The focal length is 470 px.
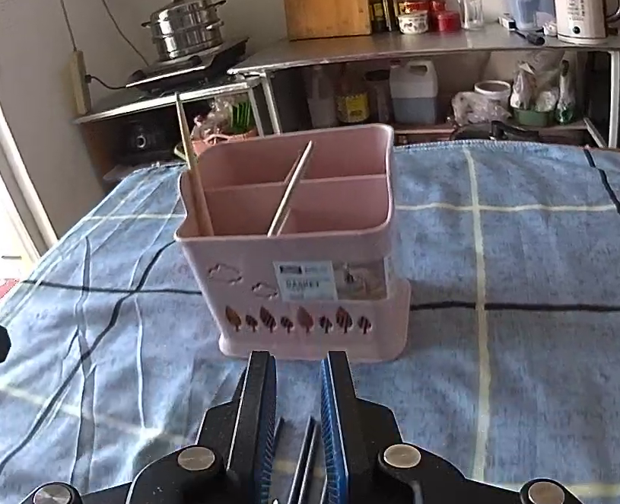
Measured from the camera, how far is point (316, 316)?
1.058 ft

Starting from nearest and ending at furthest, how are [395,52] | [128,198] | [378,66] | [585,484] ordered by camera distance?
1. [585,484]
2. [128,198]
3. [395,52]
4. [378,66]

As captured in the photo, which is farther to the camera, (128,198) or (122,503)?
(128,198)

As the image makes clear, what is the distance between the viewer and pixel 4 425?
0.326 m

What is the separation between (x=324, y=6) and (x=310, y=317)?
1.449m

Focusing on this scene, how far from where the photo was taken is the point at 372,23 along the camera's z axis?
145.9 cm

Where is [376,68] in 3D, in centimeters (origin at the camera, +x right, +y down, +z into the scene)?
(23.3, -62.6, 151.3)

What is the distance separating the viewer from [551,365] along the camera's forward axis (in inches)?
11.11

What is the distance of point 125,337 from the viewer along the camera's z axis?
39.5 cm

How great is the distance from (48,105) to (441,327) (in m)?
1.533

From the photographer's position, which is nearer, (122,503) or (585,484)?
(122,503)

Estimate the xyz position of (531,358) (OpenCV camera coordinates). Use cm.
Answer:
(15.3, 7.3, 29.2)

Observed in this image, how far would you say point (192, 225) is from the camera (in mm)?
332

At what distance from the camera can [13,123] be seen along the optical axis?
4.117 feet

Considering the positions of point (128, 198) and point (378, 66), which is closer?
point (128, 198)

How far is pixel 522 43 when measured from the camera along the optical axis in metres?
1.057

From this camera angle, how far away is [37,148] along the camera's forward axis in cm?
136.0

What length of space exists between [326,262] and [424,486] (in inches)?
8.79

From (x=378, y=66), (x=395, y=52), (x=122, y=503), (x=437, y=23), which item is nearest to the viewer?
(x=122, y=503)

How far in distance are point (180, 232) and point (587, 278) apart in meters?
0.325

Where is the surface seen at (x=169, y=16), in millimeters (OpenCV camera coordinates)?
(-456, -773, 1351)

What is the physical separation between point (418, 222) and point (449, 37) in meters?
1.040

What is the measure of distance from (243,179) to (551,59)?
1.284 metres
